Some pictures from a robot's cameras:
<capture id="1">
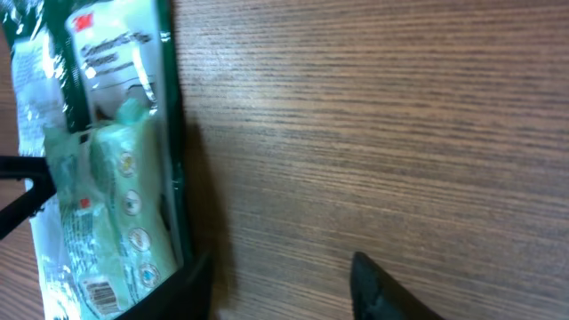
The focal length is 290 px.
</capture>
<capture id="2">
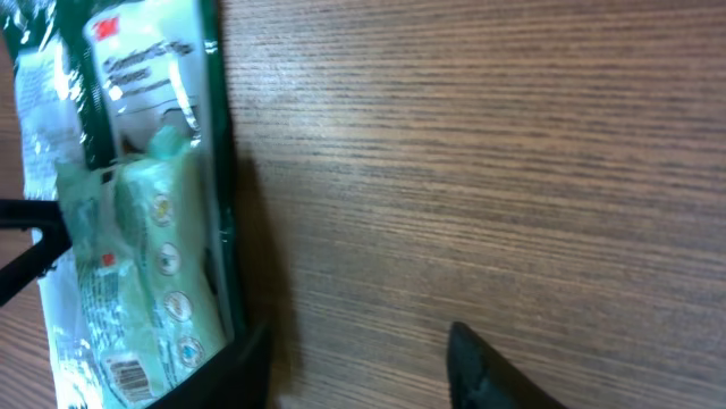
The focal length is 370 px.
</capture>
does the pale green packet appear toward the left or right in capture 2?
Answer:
left
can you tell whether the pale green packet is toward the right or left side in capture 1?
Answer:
left
